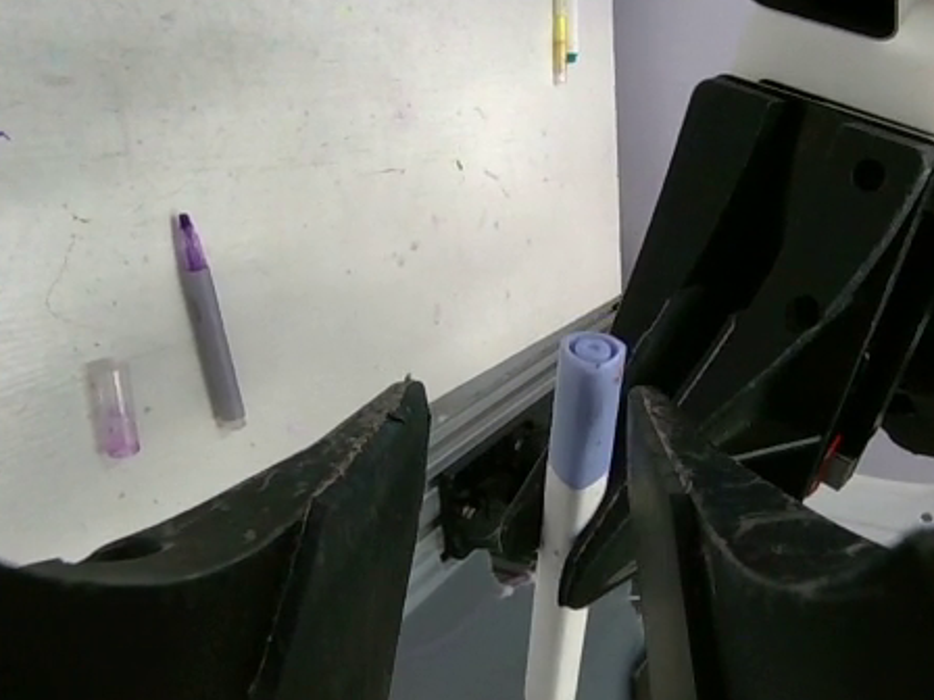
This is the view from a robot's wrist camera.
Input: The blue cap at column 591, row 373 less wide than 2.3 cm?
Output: yep
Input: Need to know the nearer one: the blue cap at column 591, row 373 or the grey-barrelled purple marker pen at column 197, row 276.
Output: the blue cap
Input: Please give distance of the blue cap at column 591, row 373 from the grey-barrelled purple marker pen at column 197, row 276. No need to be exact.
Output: 28 cm
